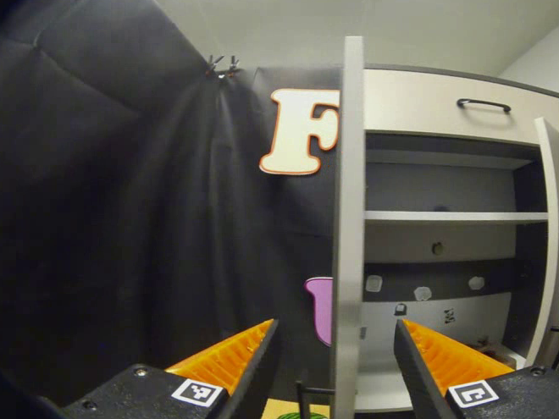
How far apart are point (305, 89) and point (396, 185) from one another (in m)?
0.435

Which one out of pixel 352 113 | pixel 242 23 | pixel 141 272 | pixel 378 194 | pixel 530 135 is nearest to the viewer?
pixel 352 113

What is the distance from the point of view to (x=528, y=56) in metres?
1.068

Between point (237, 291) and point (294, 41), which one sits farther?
point (294, 41)

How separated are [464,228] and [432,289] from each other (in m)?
0.201

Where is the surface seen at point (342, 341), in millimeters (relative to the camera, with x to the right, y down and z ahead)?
(35, 95, 150)

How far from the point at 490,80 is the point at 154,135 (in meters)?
0.723

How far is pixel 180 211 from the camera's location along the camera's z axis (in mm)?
659

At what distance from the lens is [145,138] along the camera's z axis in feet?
1.733

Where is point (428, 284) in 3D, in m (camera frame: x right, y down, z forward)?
(0.367, 0.225, 0.588)

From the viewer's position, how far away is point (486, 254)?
54.8 centimetres

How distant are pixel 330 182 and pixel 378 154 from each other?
17.3 centimetres

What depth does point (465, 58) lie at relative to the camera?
144.9cm

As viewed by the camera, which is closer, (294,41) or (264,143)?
(264,143)

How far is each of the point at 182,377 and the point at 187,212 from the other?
632 mm

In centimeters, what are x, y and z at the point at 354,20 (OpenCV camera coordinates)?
(42.6, -150.2, 140.8)

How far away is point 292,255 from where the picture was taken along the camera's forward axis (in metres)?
0.716

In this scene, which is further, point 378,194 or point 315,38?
point 315,38

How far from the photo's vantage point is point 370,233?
0.640 meters

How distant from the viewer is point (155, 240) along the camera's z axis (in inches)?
22.58

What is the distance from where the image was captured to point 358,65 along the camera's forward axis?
0.549ft

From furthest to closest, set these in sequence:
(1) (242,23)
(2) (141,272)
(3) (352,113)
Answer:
1. (1) (242,23)
2. (2) (141,272)
3. (3) (352,113)

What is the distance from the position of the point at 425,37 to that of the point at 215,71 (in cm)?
163.7
